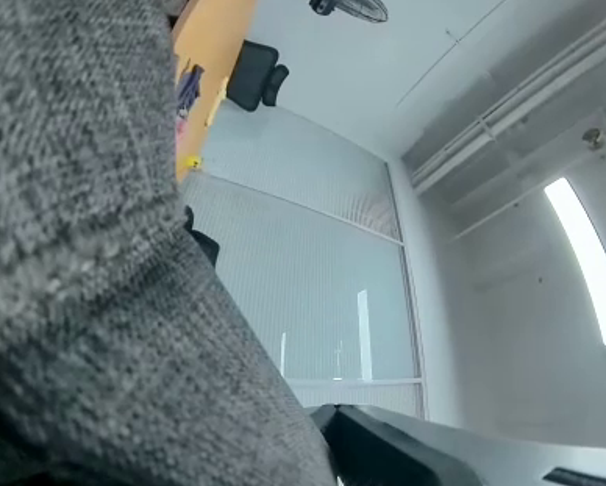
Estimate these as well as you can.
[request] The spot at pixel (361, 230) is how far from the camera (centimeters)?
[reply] 168.9 centimeters
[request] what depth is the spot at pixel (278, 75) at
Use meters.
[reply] 1.690 meters
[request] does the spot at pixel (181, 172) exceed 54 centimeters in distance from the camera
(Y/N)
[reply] Y
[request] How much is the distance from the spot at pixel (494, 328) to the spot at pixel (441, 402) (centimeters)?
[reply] 109.8 centimeters
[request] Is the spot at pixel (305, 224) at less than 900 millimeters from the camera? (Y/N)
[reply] N
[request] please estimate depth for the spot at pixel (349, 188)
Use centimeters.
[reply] 185.8 centimeters
